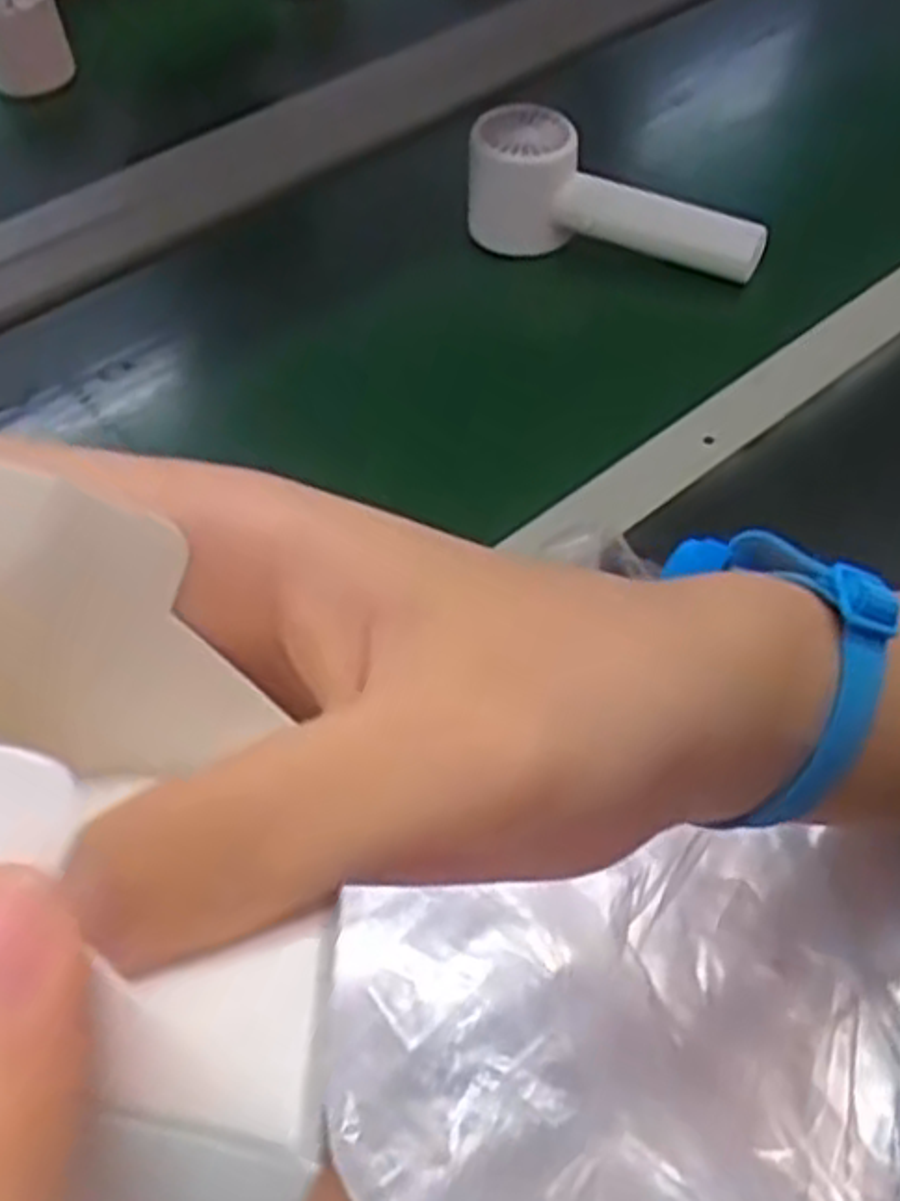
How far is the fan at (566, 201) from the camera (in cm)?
61.9
